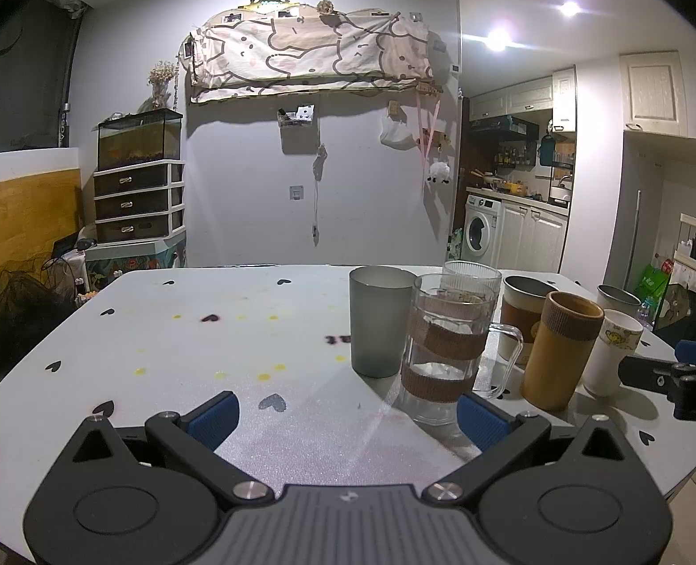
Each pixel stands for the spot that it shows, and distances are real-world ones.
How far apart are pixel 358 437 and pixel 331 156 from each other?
3.753 feet

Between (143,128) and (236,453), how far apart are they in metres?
1.16

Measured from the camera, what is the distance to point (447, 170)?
123.4cm

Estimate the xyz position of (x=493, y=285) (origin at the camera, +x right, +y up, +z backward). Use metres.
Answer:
(0.158, 0.000, -0.338)

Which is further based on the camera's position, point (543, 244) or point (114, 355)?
point (543, 244)

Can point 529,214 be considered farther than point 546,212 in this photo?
Yes

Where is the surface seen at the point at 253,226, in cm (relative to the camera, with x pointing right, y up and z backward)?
(-37.1, 22.8, -127.1)

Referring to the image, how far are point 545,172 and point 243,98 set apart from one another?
8.661ft

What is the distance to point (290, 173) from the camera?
4.026 ft

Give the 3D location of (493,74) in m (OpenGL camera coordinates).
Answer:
(1.168, 1.744, -2.151)

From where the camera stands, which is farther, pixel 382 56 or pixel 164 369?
pixel 382 56

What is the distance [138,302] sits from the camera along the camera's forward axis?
52.2 centimetres

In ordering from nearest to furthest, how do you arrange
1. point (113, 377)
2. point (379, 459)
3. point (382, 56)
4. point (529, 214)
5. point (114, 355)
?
point (379, 459), point (113, 377), point (114, 355), point (382, 56), point (529, 214)

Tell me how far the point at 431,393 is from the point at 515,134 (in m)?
3.21

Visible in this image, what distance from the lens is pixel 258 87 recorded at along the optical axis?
1.06 metres

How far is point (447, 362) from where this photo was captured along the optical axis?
0.26m

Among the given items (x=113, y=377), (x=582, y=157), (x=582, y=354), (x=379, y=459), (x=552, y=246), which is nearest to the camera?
(x=379, y=459)

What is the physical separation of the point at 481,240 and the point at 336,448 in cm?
297.8

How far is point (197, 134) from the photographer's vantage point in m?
1.12

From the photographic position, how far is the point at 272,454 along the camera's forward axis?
0.800ft

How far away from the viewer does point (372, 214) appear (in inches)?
51.93

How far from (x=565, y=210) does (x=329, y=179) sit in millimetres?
1612

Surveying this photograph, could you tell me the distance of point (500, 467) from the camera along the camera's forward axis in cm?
6.4
